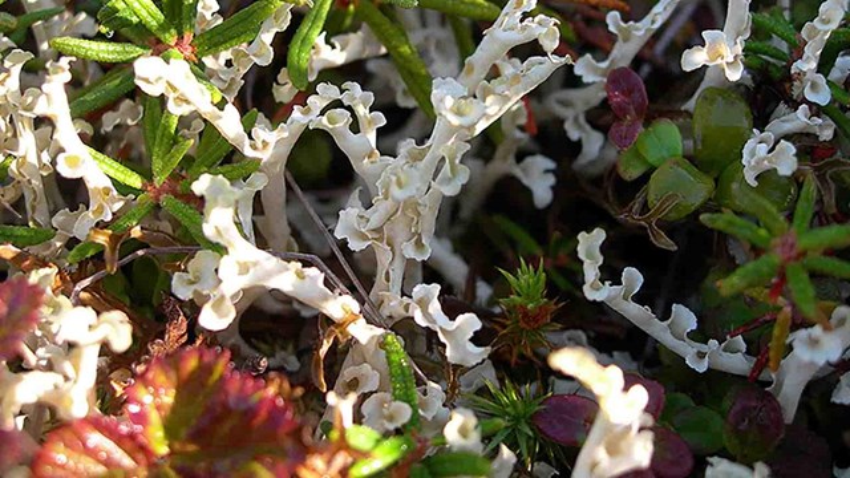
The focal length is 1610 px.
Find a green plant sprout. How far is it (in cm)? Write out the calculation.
Location: (525, 312)
Edges: (514, 363), (530, 266)
Span in the image = √((530 - 514)² + (363 - 266)²) = 98 px
Physical span ≈ 1.2 cm
Distance from the camera = focal length × physical span / span in the image = 1610 × 1.2 / 98 = 19.7 cm
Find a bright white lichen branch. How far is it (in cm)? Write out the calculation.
Location: (778, 148)
Edges: (744, 170), (828, 118)
Span in the image = √((828 - 744)² + (170 - 118)²) = 99 px
Physical span ≈ 1.2 cm
Distance from the camera = focal length × physical span / span in the image = 1610 × 1.2 / 99 = 19.5 cm
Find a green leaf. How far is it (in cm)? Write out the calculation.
Location: (98, 49)
Edges: (51, 44), (149, 52)
Span in the image = √((149 - 51)² + (52 - 44)²) = 98 px
Physical span ≈ 1.2 cm
Distance from the camera = focal length × physical span / span in the image = 1610 × 1.2 / 98 = 19.7 cm
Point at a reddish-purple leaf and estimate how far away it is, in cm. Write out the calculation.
Location: (211, 413)
Edges: (132, 385), (300, 444)
Span in the image = √((300 - 132)² + (444 - 385)²) = 178 px
Physical span ≈ 1.9 cm
Distance from the camera = focal length × physical span / span in the image = 1610 × 1.9 / 178 = 17.2 cm
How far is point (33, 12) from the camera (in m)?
0.21
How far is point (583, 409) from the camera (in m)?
0.18
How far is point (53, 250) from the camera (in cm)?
19.8
